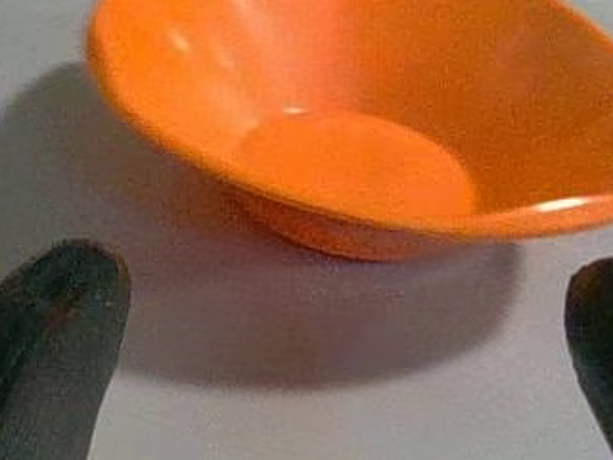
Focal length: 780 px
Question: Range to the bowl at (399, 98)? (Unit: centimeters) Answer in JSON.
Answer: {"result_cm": 31.3}

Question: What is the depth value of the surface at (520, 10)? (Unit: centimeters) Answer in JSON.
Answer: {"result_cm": 30.4}

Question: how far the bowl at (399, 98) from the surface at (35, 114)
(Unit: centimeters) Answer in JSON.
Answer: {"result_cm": 14.1}

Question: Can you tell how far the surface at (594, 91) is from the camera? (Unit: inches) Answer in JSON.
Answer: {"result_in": 10.8}

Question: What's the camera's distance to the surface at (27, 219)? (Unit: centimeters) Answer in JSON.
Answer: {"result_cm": 24.2}

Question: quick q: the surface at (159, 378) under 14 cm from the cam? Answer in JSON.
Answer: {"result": false}

